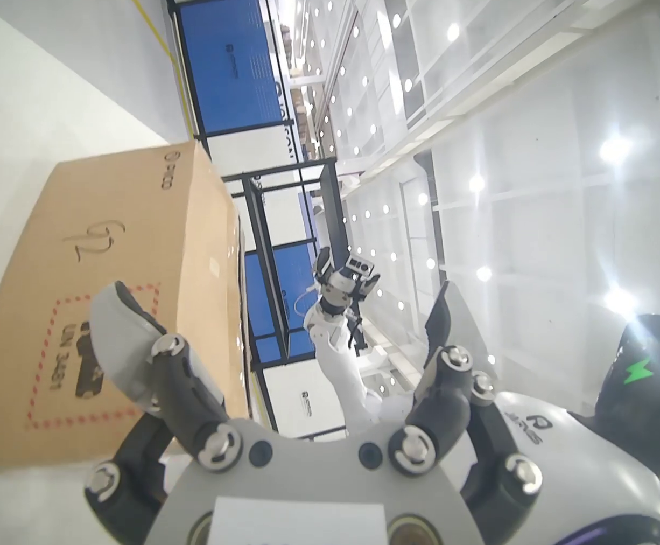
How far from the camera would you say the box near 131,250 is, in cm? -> 19.6 centimetres.
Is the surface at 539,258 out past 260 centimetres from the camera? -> Yes.
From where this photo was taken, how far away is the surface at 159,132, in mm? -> 1921 millimetres.
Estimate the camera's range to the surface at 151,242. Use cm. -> 20.2 centimetres.
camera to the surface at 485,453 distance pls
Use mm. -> 72 millimetres.
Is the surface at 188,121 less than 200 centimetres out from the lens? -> No.
